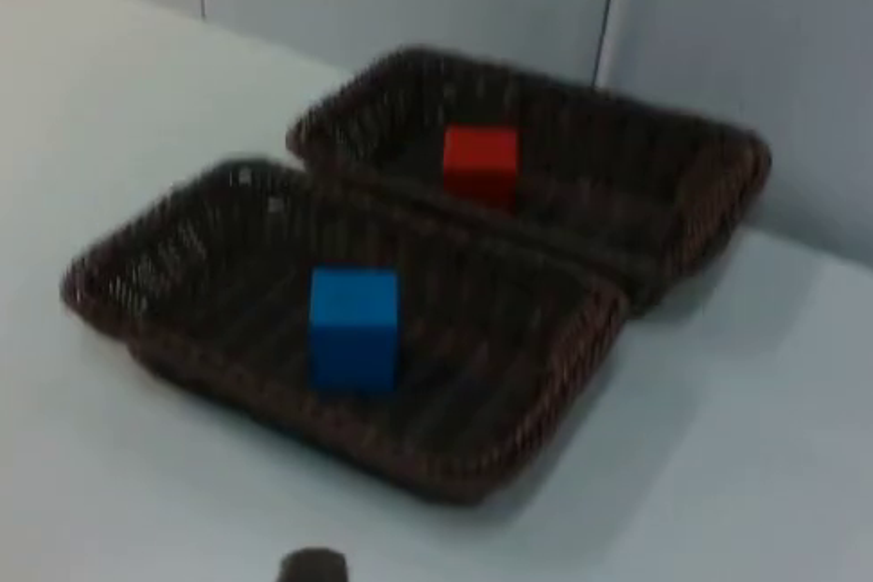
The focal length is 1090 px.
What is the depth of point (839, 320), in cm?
69.4
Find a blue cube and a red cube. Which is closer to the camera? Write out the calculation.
Blue cube: at (354, 302), depth ≈ 60.8 cm
Red cube: at (482, 155), depth ≈ 72.3 cm
Depths: 60.8 < 72.3
Closer to the camera: blue cube
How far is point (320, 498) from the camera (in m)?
0.58
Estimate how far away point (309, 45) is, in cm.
98.4
